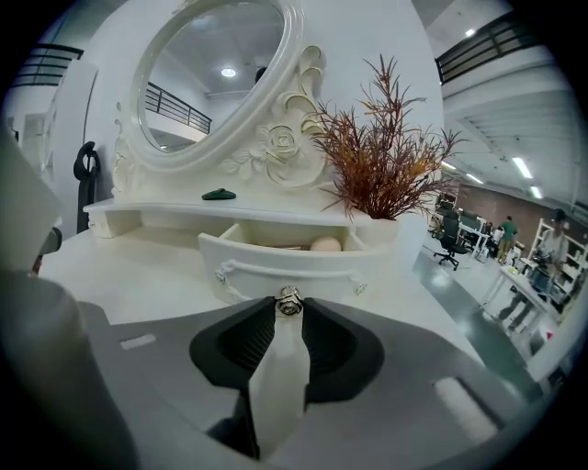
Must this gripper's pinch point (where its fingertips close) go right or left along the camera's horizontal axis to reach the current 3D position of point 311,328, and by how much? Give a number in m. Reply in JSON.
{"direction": "right", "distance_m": 0.020}

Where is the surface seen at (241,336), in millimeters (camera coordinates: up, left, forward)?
(-59, 29, 64)

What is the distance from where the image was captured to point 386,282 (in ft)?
0.571

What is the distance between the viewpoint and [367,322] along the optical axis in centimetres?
6.1

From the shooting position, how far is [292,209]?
0.520 feet

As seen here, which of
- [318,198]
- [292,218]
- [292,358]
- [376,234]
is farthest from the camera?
[318,198]

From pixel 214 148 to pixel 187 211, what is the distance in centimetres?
15.0

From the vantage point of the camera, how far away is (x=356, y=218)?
152 millimetres

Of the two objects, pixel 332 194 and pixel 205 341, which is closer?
pixel 205 341

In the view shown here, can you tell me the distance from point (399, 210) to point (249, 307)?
0.798 feet

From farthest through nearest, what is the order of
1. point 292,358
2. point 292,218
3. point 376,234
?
point 376,234
point 292,218
point 292,358

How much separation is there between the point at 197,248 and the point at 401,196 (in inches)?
13.59

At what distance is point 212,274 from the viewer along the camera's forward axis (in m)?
0.123

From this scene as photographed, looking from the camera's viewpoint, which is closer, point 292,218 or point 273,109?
point 292,218

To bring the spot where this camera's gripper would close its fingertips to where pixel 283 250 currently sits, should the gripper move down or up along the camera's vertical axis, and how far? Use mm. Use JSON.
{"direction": "up", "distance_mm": 37}

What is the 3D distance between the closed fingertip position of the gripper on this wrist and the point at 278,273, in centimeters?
1.9

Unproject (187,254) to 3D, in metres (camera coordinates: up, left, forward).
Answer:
(-0.040, 0.174, 0.196)

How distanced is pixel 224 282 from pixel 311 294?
8.4 centimetres

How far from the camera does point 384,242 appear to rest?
212mm

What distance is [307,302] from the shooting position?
9.4 cm

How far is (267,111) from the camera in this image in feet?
0.673

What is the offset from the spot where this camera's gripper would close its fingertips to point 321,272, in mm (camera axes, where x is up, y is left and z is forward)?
(18, -30, 6)

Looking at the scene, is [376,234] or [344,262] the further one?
[376,234]

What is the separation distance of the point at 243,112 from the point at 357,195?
248mm

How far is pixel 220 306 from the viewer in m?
0.131

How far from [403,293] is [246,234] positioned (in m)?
0.230

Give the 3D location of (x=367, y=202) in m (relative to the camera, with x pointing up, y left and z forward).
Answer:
(0.043, -0.111, 0.191)
